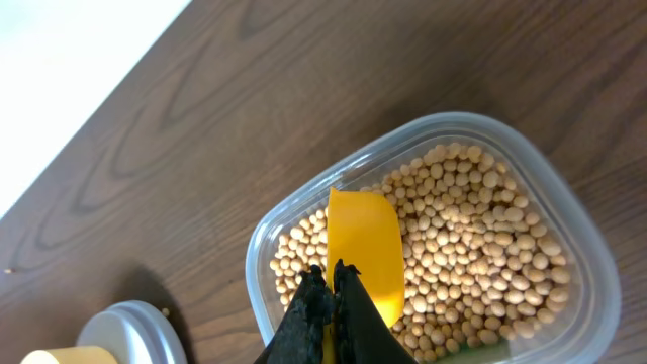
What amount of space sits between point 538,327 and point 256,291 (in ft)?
0.449

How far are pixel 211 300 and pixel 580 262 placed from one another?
0.901 feet

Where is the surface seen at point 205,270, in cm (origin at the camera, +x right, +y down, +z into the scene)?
(-10.7, 8.4, 30.5)

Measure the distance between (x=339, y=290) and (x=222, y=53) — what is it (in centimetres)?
30.8

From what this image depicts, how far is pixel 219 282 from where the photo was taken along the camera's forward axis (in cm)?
29.5

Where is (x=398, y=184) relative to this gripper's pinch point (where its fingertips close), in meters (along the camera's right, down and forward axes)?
(0.042, -0.032, 0.082)

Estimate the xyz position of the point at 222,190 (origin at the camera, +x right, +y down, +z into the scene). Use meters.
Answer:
(-0.091, 0.010, 0.306)

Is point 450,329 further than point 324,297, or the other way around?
point 450,329

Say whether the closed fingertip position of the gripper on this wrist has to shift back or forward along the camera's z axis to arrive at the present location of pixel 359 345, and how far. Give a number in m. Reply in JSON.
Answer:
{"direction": "back", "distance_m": 0.036}

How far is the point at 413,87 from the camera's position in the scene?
22.9cm

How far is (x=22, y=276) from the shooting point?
48.7 cm

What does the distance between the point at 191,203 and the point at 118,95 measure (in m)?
0.205

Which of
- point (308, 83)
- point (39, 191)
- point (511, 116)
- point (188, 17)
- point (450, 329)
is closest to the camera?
point (450, 329)

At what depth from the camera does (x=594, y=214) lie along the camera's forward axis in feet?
0.566

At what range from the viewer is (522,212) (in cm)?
14.3

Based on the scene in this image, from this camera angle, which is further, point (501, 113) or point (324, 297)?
point (501, 113)

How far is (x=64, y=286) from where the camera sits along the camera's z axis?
427 mm

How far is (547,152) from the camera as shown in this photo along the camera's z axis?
18.6 centimetres

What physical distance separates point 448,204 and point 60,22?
406 millimetres

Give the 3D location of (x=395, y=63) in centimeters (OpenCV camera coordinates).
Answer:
(5.5, -8.5, 23.8)

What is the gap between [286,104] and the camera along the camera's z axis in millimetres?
282

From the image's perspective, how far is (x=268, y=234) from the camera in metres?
0.189

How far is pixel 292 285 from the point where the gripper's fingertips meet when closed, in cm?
9.9

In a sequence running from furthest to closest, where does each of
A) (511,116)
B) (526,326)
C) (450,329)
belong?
(511,116) → (450,329) → (526,326)

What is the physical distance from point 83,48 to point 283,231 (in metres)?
0.344

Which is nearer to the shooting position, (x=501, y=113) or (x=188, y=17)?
(x=501, y=113)

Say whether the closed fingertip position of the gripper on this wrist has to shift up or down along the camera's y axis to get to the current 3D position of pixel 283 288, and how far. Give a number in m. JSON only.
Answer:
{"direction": "down", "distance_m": 0.028}
